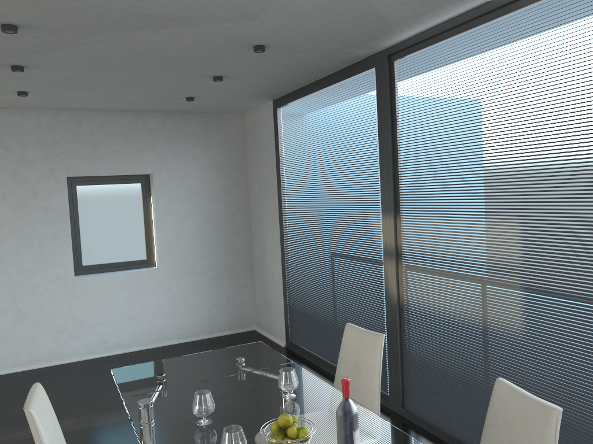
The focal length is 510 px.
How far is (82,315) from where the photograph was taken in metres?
5.58

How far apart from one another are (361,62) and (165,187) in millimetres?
2933

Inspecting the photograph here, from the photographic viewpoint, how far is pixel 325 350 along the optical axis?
16.0 ft

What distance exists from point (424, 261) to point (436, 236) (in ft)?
0.76

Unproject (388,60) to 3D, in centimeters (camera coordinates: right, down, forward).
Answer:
(66, -116, 368)

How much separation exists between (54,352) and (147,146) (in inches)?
96.2

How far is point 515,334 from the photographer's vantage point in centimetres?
284

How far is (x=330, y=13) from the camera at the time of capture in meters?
2.88

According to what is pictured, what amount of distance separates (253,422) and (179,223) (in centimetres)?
410

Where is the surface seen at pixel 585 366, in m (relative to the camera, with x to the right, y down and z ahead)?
(1.39, 0.69, 2.47)

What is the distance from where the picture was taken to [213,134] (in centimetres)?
616

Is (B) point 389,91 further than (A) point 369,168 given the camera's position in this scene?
No

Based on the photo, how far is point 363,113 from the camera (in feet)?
13.1

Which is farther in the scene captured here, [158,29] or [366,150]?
[366,150]

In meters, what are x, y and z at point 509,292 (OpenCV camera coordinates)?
(1.18, 0.39, 2.84)

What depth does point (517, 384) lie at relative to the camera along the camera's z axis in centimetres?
285

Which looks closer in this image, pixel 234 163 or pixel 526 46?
pixel 526 46

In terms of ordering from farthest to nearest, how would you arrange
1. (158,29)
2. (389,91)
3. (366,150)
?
(366,150) → (389,91) → (158,29)

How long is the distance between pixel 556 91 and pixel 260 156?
12.4ft

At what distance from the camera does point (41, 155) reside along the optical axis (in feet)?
17.6

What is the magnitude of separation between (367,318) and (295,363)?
54.7 inches

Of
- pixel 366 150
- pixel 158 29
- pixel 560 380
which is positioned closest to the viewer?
pixel 560 380

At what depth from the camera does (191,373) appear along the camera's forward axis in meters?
2.84
